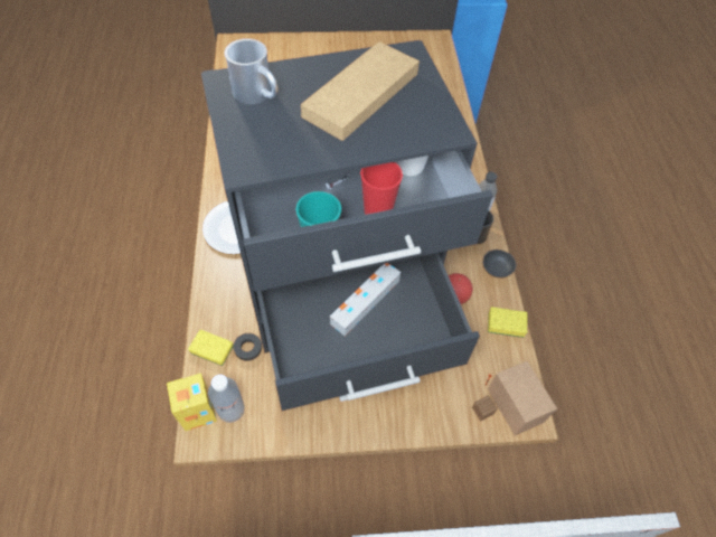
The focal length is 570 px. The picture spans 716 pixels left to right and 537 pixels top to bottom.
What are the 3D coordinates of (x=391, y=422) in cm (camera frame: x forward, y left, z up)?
(131.1, -7.5, -35.1)

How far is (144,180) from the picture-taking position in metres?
2.698

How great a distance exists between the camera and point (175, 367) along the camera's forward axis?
2.187 meters

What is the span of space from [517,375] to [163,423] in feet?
4.440

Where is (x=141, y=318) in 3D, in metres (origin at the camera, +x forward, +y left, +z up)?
(2.298, 0.866, -0.199)

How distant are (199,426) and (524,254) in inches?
66.98

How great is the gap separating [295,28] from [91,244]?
1.271m

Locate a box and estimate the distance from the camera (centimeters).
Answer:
(521,398), 125.2 centimeters

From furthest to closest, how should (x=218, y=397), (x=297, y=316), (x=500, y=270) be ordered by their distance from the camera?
(x=500, y=270) > (x=297, y=316) > (x=218, y=397)

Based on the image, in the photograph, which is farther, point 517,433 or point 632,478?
point 632,478

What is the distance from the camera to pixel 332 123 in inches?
37.29

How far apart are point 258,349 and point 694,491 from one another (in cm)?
163.9

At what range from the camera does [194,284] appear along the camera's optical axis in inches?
58.91

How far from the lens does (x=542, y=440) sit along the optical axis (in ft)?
4.277

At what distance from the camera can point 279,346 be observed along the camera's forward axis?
123.3 centimetres

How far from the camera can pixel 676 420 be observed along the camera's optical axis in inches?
84.00

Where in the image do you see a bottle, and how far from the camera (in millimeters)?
[226, 398], 1201 millimeters

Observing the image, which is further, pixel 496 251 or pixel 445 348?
pixel 496 251

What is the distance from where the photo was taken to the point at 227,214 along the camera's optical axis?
63.79 inches
